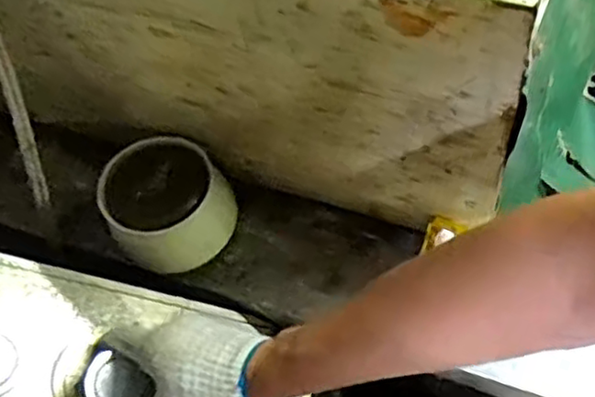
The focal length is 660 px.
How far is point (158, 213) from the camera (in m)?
0.616
